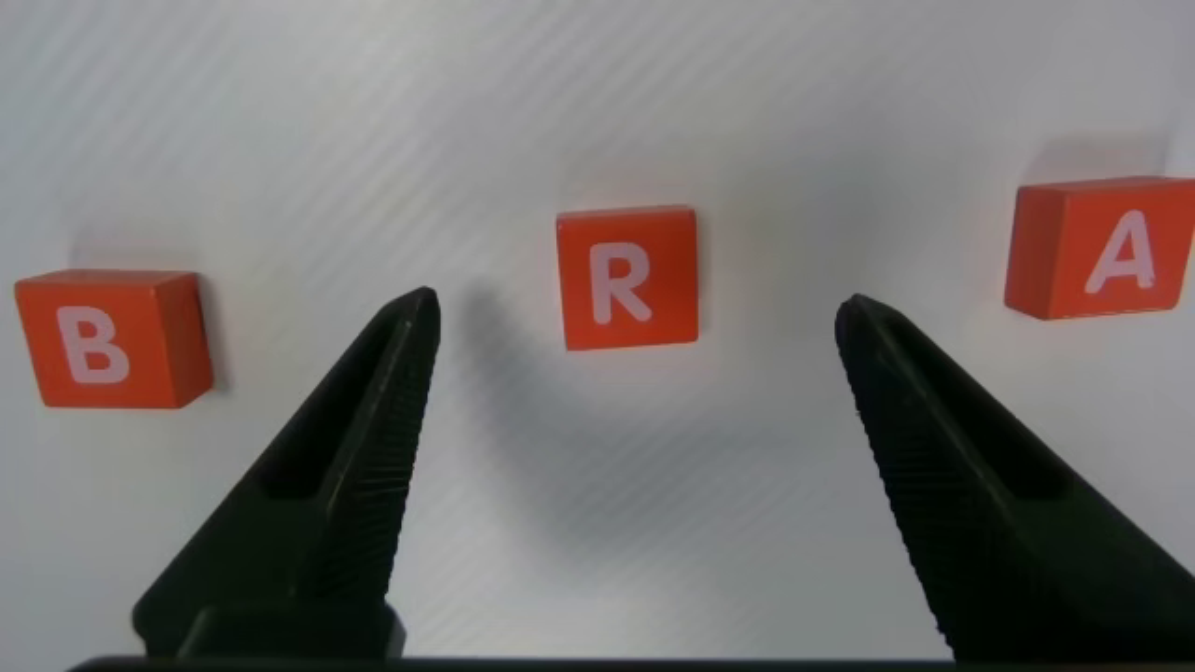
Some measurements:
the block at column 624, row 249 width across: 3cm.
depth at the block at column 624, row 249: 13cm.
